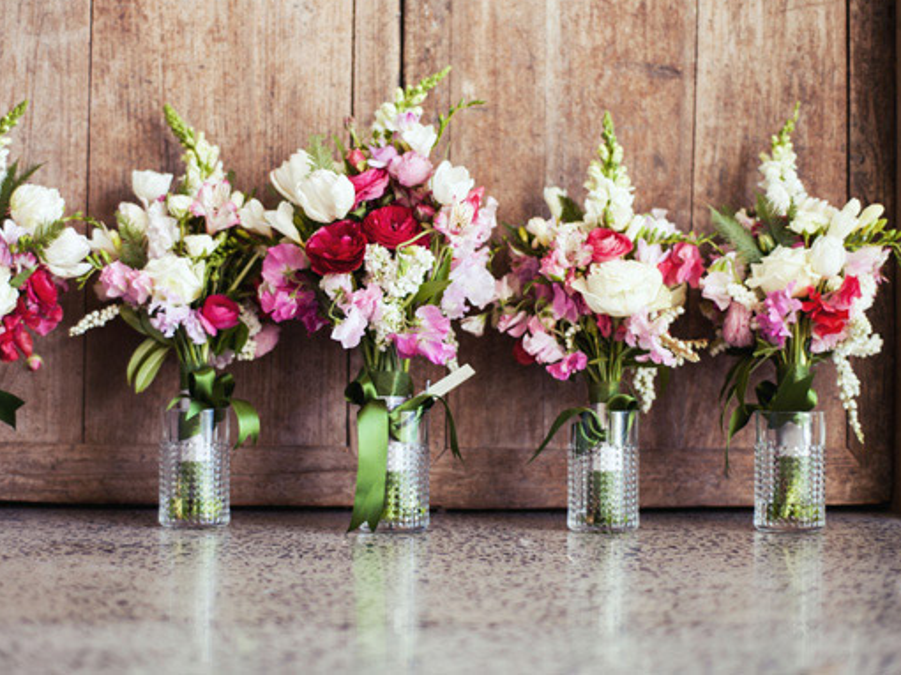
the green ribbon at column 380, row 435 depth value: 1.5 metres
the surface at column 702, row 73 camera range: 1.7 metres
distance camera to the bridal bouquet at column 384, row 280: 1.5 metres
the clear glass vase at column 407, row 472 camera distance: 1.5 metres
the surface at column 235, row 285 observed depth: 1.6 metres
est. distance the bridal bouquet at column 384, row 280 to the surface at column 711, row 52: 0.5 metres
camera range to the white rose at column 624, row 288: 1.5 metres
